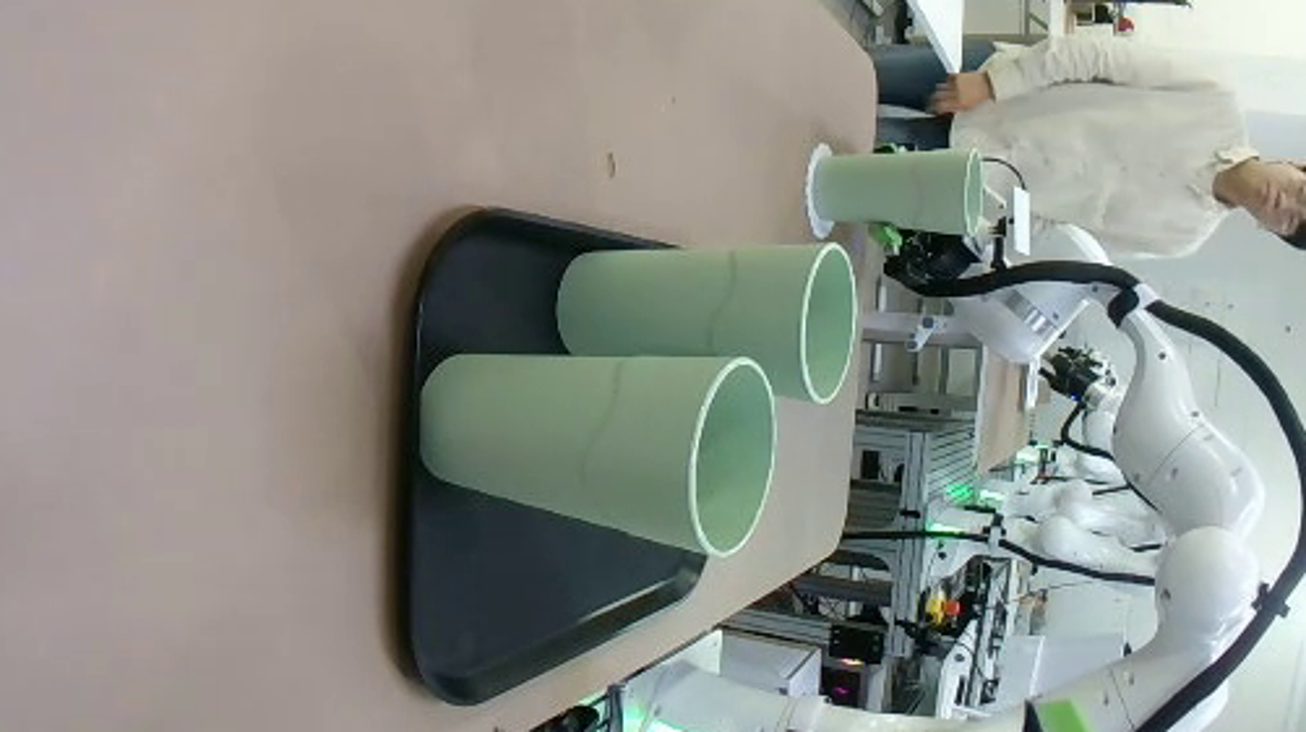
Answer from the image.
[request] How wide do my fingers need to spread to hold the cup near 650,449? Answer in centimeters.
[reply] 7.1 centimeters
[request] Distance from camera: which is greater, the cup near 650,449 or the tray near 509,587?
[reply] The tray
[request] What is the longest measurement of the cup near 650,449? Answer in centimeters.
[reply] 17.0 centimeters
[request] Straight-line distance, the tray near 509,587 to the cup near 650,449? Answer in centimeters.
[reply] 20.3 centimeters
